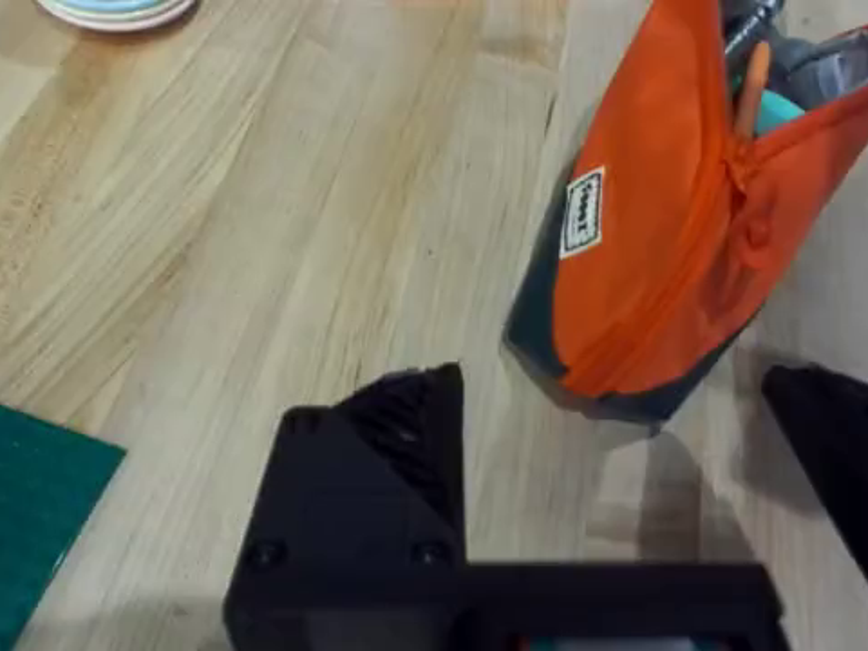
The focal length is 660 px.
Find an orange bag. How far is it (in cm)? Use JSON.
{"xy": [695, 201], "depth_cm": 21.4}
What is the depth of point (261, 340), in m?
0.262
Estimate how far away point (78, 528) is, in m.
0.221
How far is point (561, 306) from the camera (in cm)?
25.5
